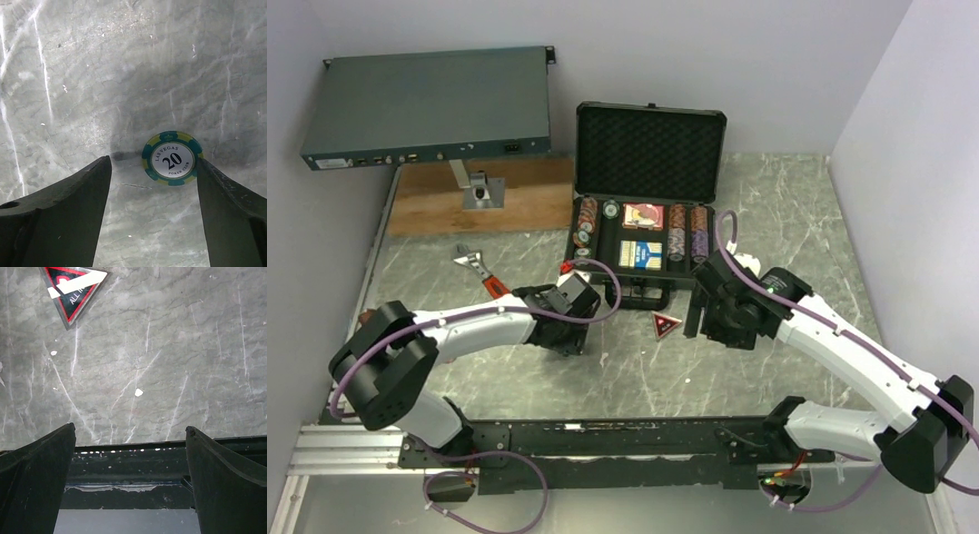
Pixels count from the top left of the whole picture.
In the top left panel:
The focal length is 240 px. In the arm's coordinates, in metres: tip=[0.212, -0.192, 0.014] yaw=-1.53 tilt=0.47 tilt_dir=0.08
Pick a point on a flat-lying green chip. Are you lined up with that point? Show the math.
Flat-lying green chip: pixel (172, 158)
Going straight down, the gripper lands at: (153, 158)
Error right in the picture ~ 0.012 m
Error up in the picture ~ 0.001 m
Picture right, in the arm's axes = (cos(yaw), sin(yaw)) = (cos(-1.53), sin(-1.53)) = (0.041, -0.999)
Picture up, in the arm's axes = (-sin(yaw), cos(yaw)) = (0.999, 0.041)
Move = error right * picture right + error up * picture up = 0.012 * (0.041, -0.999) + 0.001 * (0.999, 0.041) = (0.001, -0.012) m
New position = tip + move = (0.212, -0.192) + (0.001, -0.012) = (0.213, -0.204) m
Distance to move = sqrt(0.001**2 + (-0.012)**2) = 0.012 m
Lined up (within 0.02 m)? 0.012 < 0.02, so yes
